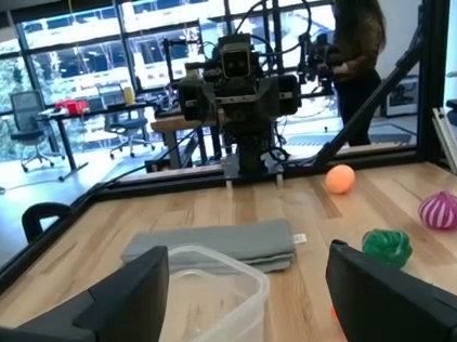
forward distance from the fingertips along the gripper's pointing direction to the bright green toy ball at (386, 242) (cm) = 25.8
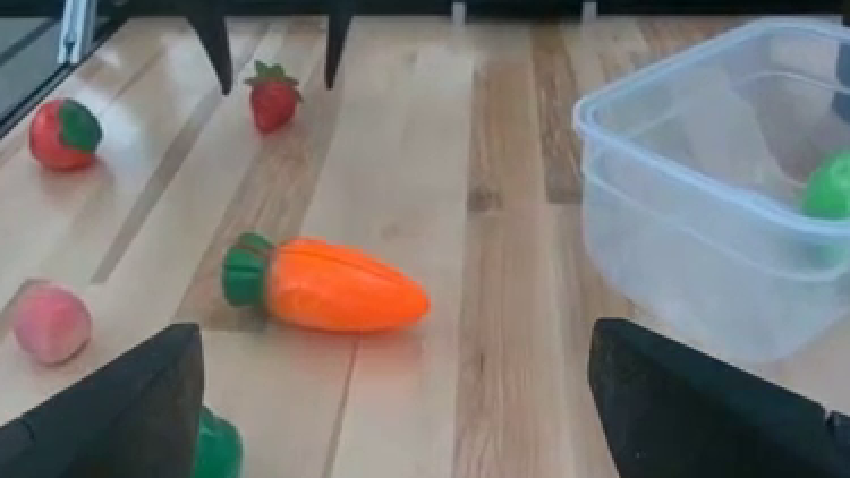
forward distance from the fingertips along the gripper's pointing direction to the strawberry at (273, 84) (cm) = 38.4
